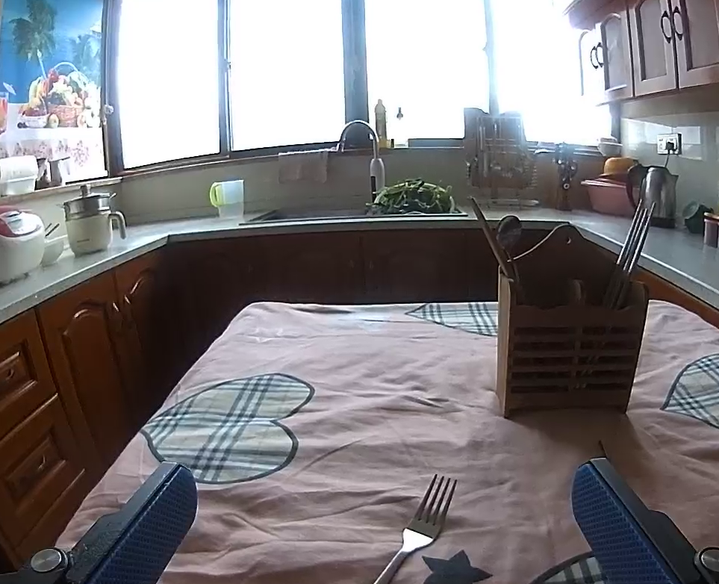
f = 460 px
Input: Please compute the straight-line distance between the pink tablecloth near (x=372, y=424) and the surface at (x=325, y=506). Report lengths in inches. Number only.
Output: 4.8
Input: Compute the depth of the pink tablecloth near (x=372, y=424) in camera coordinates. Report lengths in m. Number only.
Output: 0.426
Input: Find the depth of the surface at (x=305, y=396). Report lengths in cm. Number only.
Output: 48.9
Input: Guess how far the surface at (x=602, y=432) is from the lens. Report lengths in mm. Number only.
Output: 381
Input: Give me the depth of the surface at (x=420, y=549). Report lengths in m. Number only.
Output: 0.272
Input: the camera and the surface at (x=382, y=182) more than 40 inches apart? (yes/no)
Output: yes
